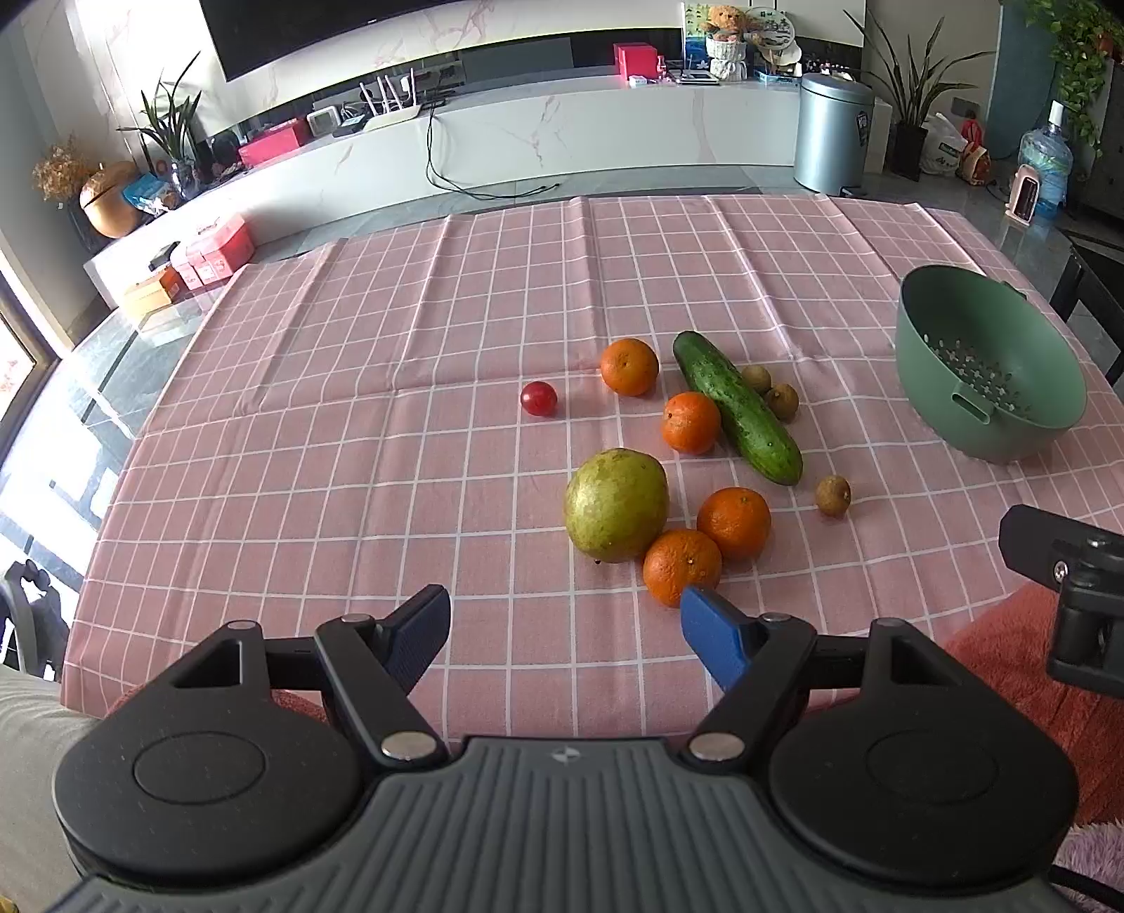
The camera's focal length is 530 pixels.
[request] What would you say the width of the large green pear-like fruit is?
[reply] Approx. 6.0 cm
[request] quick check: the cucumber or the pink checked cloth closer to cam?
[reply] The cucumber
